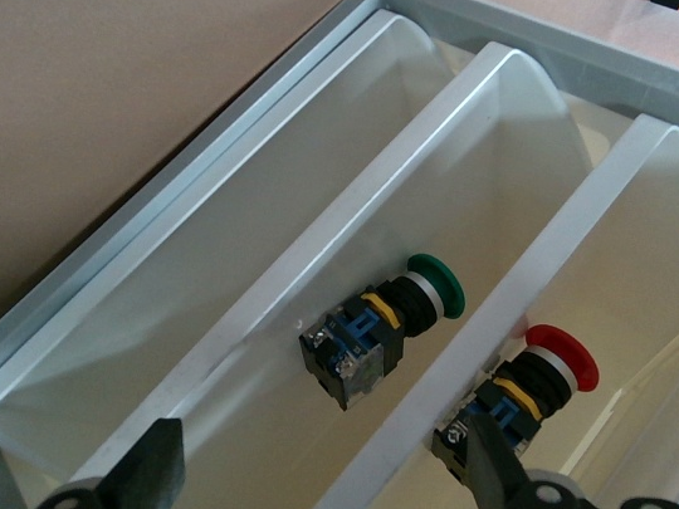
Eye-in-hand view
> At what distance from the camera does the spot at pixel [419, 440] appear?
15cm, roughly.
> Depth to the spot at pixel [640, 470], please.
19cm from the camera.
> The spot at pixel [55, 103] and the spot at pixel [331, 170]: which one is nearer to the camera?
The spot at pixel [55, 103] is closer.
